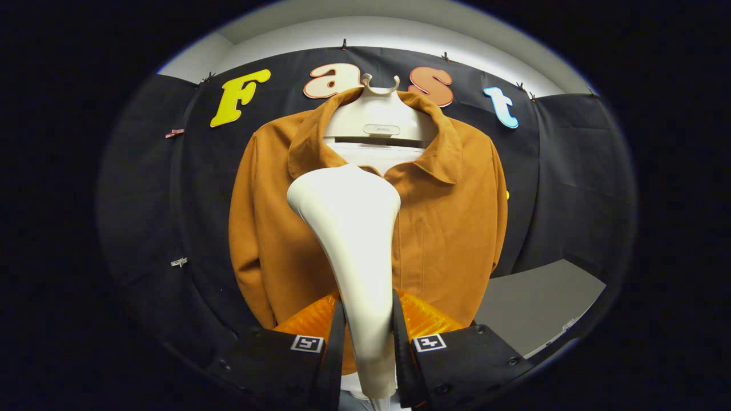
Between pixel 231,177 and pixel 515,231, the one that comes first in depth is pixel 231,177.
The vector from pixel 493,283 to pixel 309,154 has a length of 49.2 cm.
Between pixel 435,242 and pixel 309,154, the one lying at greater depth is pixel 435,242.
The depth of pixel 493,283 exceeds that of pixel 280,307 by 14.2 cm.
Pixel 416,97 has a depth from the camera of 22.9 cm.
